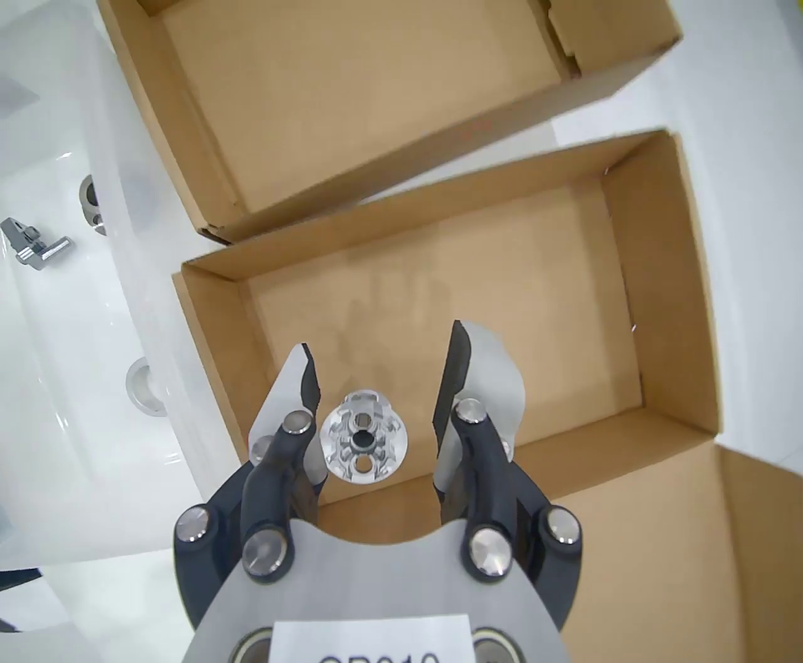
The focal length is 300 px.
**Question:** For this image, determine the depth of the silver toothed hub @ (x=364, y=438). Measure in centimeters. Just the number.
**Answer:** 19.3

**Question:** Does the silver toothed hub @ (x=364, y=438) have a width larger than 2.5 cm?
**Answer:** yep

